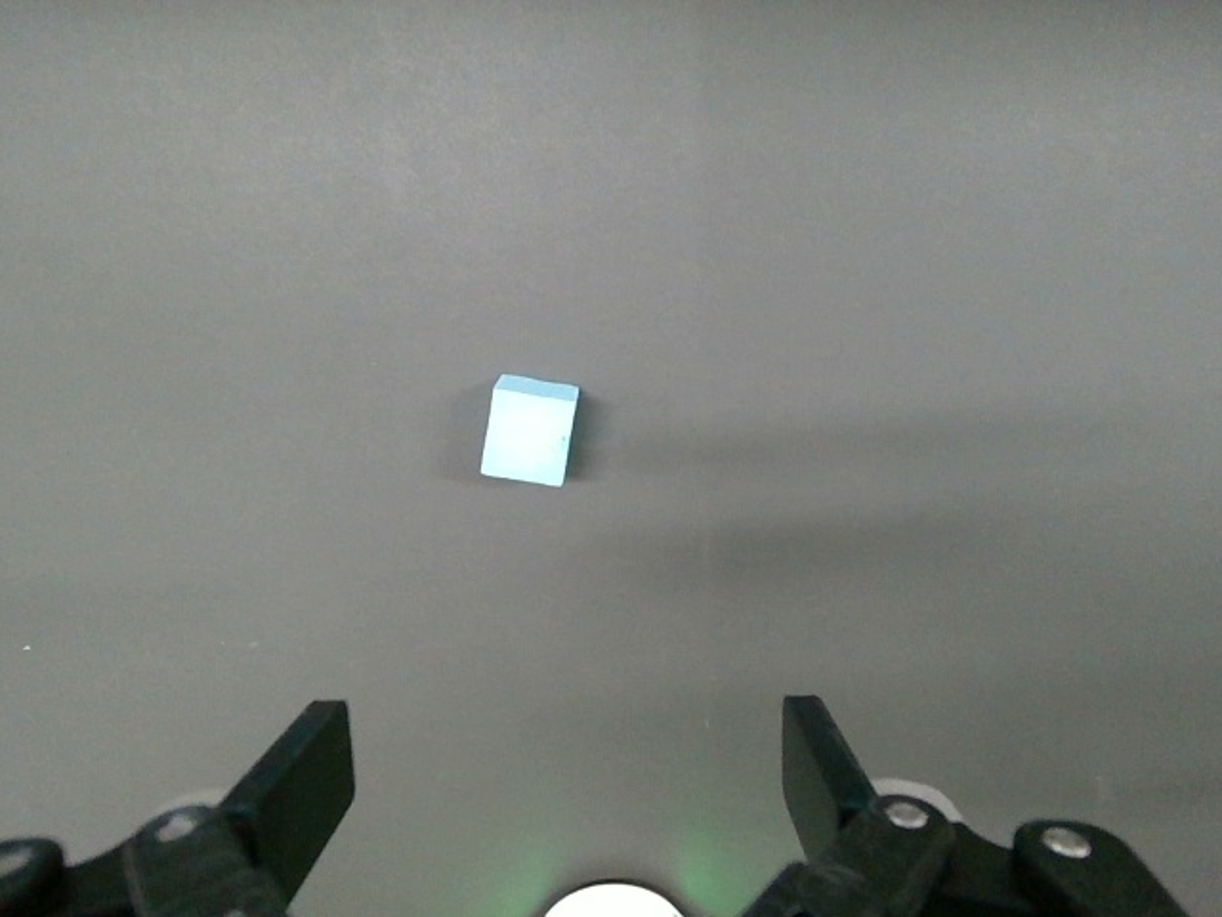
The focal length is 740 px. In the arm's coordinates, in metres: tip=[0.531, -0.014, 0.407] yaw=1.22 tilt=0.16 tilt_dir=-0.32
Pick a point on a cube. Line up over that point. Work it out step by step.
Cube: at (531, 411)
Spot straight below the gripper: (599, 414)
Error right in the image ≈ -0.045 m
Error up in the image ≈ 0.013 m
Image right, in the arm's axes = (cos(yaw), sin(yaw)) = (cos(1.22), sin(1.22)) = (0.344, 0.939)
Image up, in the arm's axes = (-sin(yaw), cos(yaw)) = (-0.939, 0.344)
Move = error right × image right + error up × image up = -0.045 × (0.344, 0.939) + 0.013 × (-0.939, 0.344) = (-0.028, -0.038) m
Target = tip + move = (0.531, -0.014) + (-0.028, -0.038) = (0.503, -0.052) m
Length of the move = √((-0.028)² + (-0.038)²) = 0.047 m
Lined up before moving (within 0.02 m)? 0.047 ≥ 0.02, so no
